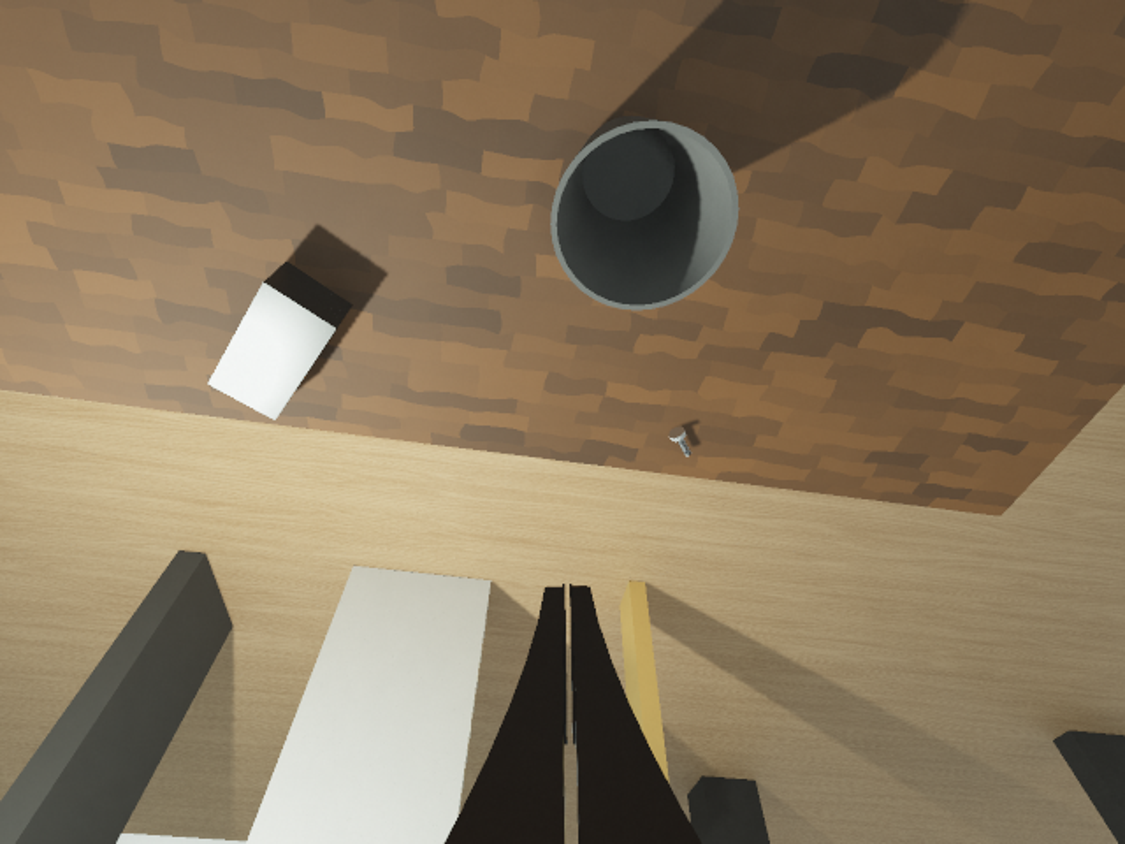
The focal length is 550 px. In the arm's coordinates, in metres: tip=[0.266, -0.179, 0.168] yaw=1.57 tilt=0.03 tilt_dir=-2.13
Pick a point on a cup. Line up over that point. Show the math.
Cup: pixel (644, 213)
Where the gripper would land: (571, 244)
Offset right in the image ~ 0.048 m
Offset up in the image ~ -0.008 m (as if seen from straight overhead; perspective puts the point's pixel above the landing spot)
Image right, in the arm's axes = (cos(yaw), sin(yaw)) = (cos(1.57), sin(1.57)) = (0.001, 1.000)
Image up, in the arm's axes = (-sin(yaw), cos(yaw)) = (-1.000, 0.001)
Move = offset right * image right + offset up * image up = 0.048 * (0.001, 1.000) + (-0.008) * (-1.000, 0.001) = (0.008, 0.048) m
Target = tip + move = (0.266, -0.179) + (0.008, 0.048) = (0.274, -0.131) m
Length of the move = sqrt(0.008**2 + 0.048**2) = 0.049 m
Lined up before moving (within 0.02 m)? 0.049 >= 0.02, so no
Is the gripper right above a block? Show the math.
Block: pixel (278, 340)
Where the gripper would land: (571, 244)
Offset right in the image ~ -0.207 m
Offset up in the image ~ -0.083 m
Image right, in the arm's axes = (cos(yaw), sin(yaw)) = (cos(1.57), sin(1.57)) = (0.001, 1.000)
Image up, in the arm's axes = (-sin(yaw), cos(yaw)) = (-1.000, 0.001)
Move = offset right * image right + offset up * image up = -0.207 * (0.001, 1.000) + (-0.083) * (-1.000, 0.001) = (0.083, -0.207) m
Target = tip + move = (0.266, -0.179) + (0.083, -0.207) = (0.349, -0.386) m
Length of the move = sqrt(0.083**2 + (-0.207)**2) = 0.223 m
Lined up (within 0.02 m)? 0.223 >= 0.02, so no
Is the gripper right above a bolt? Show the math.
Bolt: pixel (679, 438)
Where the gripper would land: (571, 244)
Offset right in the image ~ 0.091 m
Offset up in the image ~ -0.192 m
Image right, in the arm's axes = (cos(yaw), sin(yaw)) = (cos(1.57), sin(1.57)) = (0.001, 1.000)
Image up, in the arm's axes = (-sin(yaw), cos(yaw)) = (-1.000, 0.001)
Move = offset right * image right + offset up * image up = 0.091 * (0.001, 1.000) + (-0.192) * (-1.000, 0.001) = (0.192, 0.091) m
Target = tip + move = (0.266, -0.179) + (0.192, 0.091) = (0.458, -0.088) m
Length of the move = sqrt(0.192**2 + 0.091**2) = 0.212 m
Lined up (within 0.02 m)? 0.212 >= 0.02, so no
